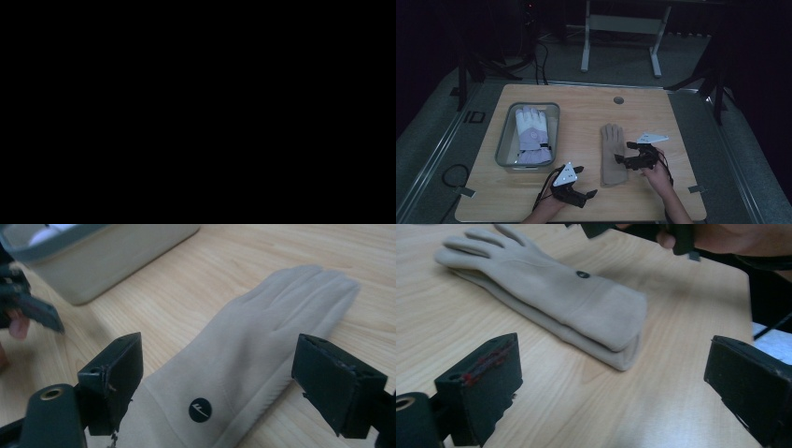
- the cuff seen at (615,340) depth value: 0.17 meters
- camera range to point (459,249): 0.22 meters
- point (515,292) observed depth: 0.19 meters
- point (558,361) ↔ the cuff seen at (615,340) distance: 0.05 meters
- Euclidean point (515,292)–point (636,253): 0.25 meters
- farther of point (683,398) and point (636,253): point (636,253)
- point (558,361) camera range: 0.17 meters
